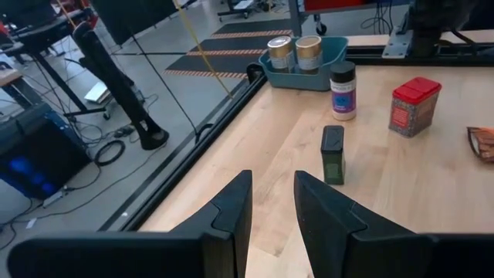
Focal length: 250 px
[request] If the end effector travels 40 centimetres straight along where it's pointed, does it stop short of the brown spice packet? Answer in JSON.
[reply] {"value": false}
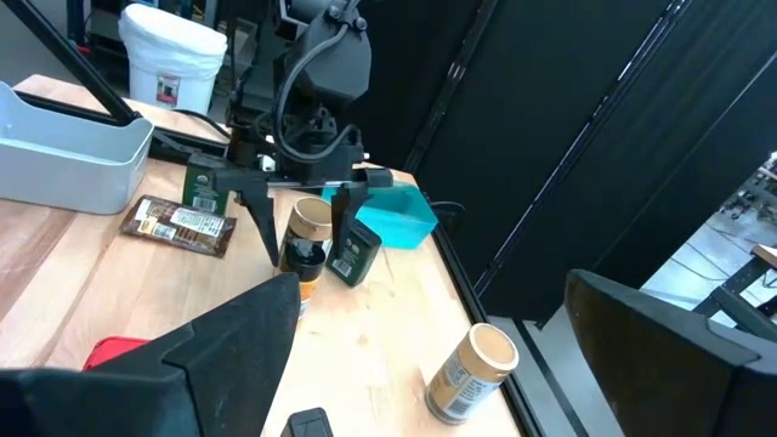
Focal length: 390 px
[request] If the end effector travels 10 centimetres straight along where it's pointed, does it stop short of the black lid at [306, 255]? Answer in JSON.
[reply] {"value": true}
